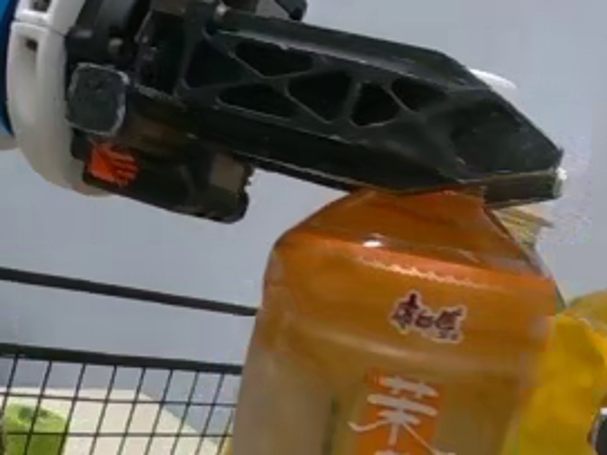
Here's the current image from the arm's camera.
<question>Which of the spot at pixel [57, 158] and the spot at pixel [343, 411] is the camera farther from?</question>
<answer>The spot at pixel [57, 158]</answer>
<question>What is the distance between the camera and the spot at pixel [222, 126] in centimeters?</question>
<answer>About 18.2 cm</answer>
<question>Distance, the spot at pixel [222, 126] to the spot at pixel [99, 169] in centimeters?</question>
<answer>About 4.7 cm</answer>
